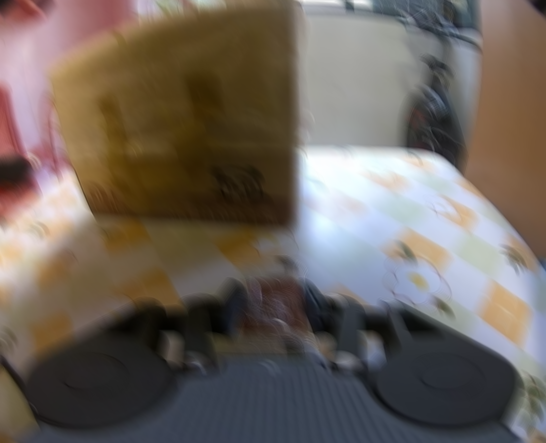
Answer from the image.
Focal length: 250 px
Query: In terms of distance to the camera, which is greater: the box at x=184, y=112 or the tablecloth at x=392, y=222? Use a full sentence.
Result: Comparing how far the box at x=184, y=112 and the tablecloth at x=392, y=222 are from the camera, the farther is the tablecloth.
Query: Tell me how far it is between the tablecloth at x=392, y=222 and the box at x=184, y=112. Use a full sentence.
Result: The direct distance between the tablecloth at x=392, y=222 and the box at x=184, y=112 works out to 23.6cm.
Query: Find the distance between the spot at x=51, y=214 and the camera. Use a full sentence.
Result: The picture puts the spot at x=51, y=214 at a depth of 33.0cm.
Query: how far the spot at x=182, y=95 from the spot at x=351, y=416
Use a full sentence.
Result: As the crow flies, the spot at x=182, y=95 to the spot at x=351, y=416 is 22.8cm.
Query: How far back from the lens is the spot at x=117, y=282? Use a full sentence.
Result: Relative to the camera, the spot at x=117, y=282 sits at a depth of 21.2cm.
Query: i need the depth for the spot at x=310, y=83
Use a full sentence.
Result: The estimated depth of the spot at x=310, y=83 from the camera is 136.5cm.
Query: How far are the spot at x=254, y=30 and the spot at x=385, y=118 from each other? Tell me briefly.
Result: Straight-line distance, the spot at x=254, y=30 to the spot at x=385, y=118: 154.6cm.
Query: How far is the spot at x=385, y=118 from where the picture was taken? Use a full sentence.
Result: The distance between the lens and the spot at x=385, y=118 is 139.1cm.
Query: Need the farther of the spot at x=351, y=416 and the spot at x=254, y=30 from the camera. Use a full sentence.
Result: Comparing the spot at x=254, y=30 and the spot at x=351, y=416, the more distant object is the spot at x=254, y=30.
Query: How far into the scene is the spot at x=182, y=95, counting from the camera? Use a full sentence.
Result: The spot at x=182, y=95 is at a depth of 18.7cm.
